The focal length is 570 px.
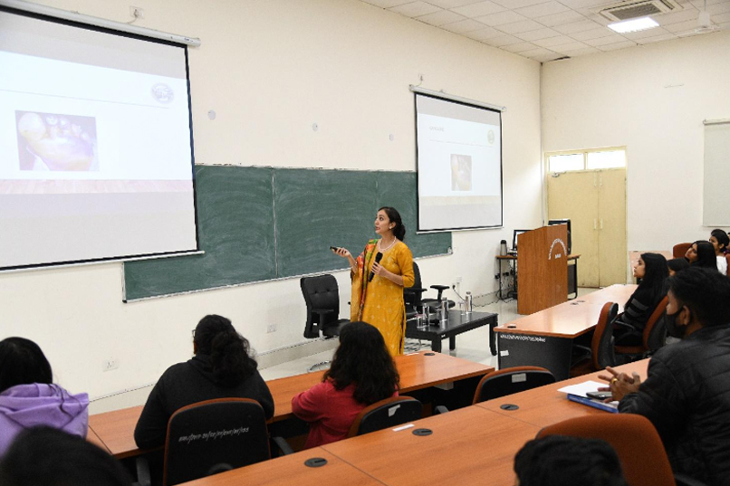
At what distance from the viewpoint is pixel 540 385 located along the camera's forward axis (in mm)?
2730

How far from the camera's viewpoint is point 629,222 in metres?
9.15

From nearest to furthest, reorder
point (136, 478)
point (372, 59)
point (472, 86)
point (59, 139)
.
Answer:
point (136, 478)
point (59, 139)
point (372, 59)
point (472, 86)

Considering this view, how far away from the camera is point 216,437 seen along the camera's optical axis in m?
2.11

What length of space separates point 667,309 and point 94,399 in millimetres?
3920

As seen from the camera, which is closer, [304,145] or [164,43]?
[164,43]

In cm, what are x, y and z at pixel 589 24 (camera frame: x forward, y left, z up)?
(769, -303, 295)

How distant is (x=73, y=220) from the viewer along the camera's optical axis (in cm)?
413

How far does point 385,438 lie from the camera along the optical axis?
6.76 feet

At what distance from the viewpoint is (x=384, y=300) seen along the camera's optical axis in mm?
4023

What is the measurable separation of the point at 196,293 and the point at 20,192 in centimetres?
158

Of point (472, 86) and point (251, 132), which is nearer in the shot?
point (251, 132)

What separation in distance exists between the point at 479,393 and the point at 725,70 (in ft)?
26.0

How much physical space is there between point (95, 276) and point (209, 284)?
1.00 m

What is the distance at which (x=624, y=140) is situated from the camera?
29.9 feet

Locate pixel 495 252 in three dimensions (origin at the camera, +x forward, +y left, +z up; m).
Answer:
(8.88, -2.05, -0.14)

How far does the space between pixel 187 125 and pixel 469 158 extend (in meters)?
4.49

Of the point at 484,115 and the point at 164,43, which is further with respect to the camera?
the point at 484,115

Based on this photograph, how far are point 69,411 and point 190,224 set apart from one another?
3.04m

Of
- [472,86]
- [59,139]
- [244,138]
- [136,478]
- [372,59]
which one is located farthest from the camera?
[472,86]

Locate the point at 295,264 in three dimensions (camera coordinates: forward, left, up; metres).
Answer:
(5.74, 0.70, -0.22)

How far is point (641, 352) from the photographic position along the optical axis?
4277 mm

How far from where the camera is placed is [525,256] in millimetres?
7758
